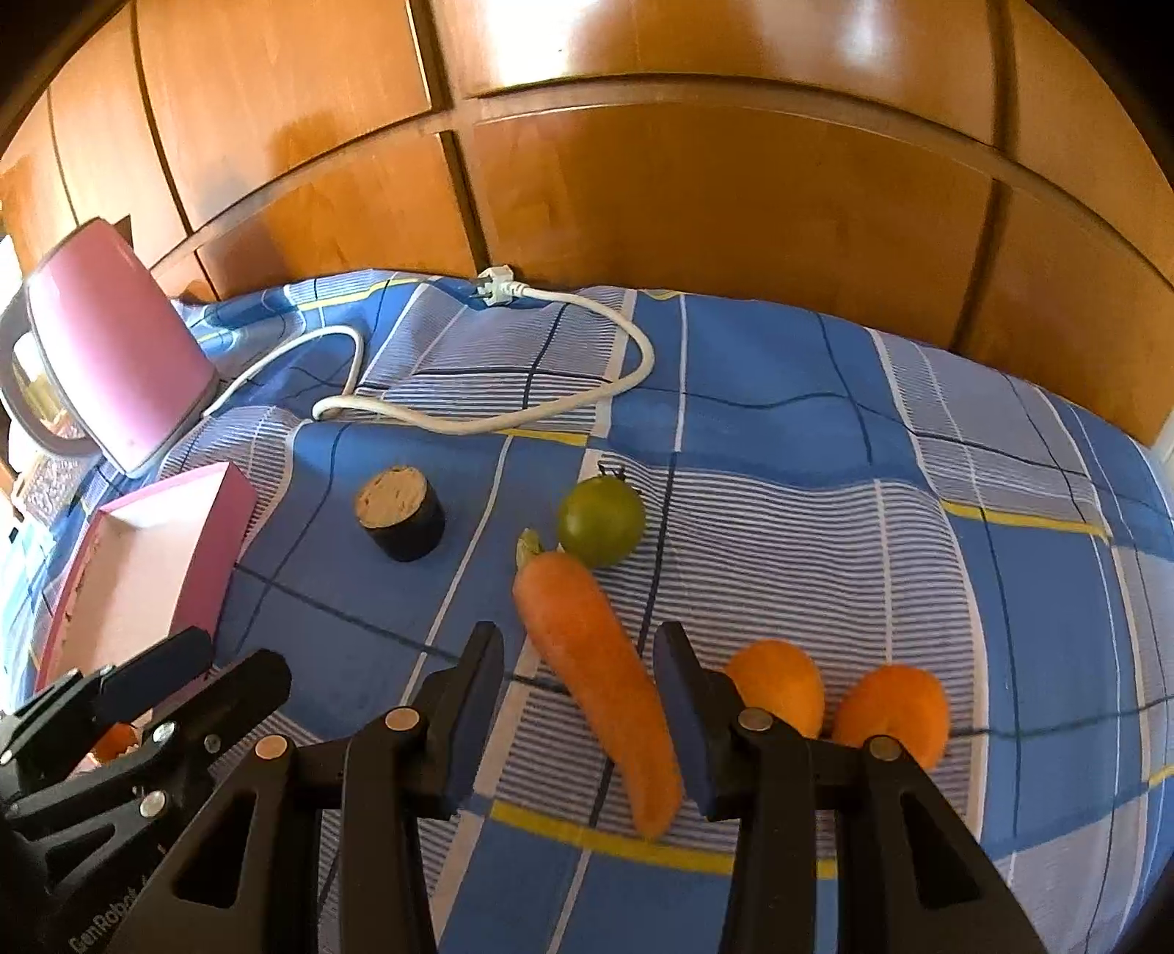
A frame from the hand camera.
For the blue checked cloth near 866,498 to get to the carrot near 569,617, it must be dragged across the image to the left.
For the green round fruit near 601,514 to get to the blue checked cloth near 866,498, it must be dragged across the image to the right.
